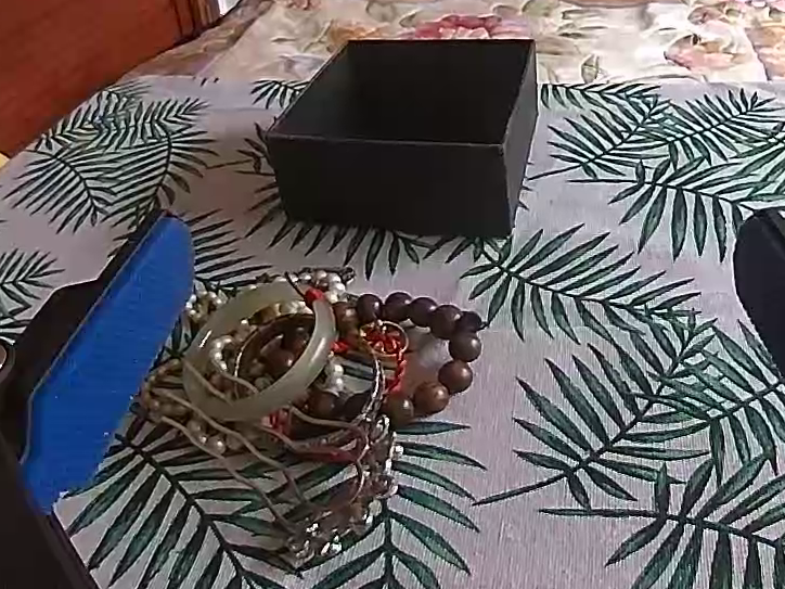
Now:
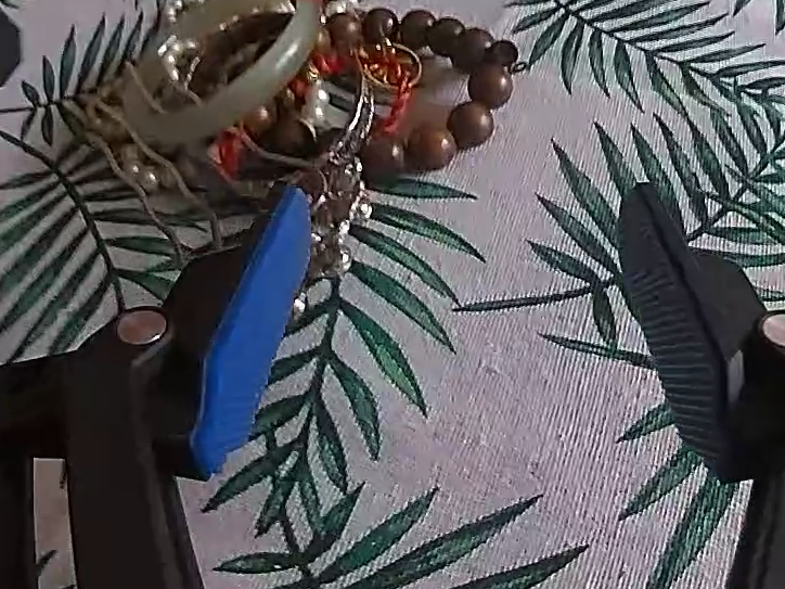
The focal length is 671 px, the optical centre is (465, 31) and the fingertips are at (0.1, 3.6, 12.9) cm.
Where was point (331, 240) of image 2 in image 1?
[380, 474]
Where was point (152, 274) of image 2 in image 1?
[242, 515]
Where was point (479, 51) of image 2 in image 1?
[451, 322]
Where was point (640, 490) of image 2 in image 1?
out of view
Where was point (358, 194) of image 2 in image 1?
[392, 441]
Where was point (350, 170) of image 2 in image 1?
[380, 425]
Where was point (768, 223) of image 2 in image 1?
[684, 406]
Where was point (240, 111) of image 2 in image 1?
[290, 394]
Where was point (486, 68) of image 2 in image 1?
[458, 335]
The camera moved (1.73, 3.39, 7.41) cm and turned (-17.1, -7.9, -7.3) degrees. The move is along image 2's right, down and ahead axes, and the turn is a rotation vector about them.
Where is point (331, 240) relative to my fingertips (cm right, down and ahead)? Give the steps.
In image 1: (380, 474)
Lens distortion: too large to triangulate
Estimated depth ~ 15.4 cm
Right of the camera ~ -3.2 cm
Down from the camera ~ 5.0 cm
Offset = (right, down, depth) - fingertips = (-3.2, 5.0, 15.4) - (0.1, 3.6, 12.9) = (-3.3, 1.4, 2.5) cm
If I closed now, would that point be between the fingertips? no
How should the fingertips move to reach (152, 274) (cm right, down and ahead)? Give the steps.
In image 1: (242, 515)
Lens distortion: too large to triangulate
Estimated depth ~ 16.3 cm
Right of the camera ~ -8.7 cm
Down from the camera ~ 6.8 cm
Offset = (right, down, depth) - fingertips = (-8.7, 6.8, 16.3) - (0.1, 3.6, 12.9) = (-8.8, 3.2, 3.4) cm
If I closed now, would that point be between the fingertips? no
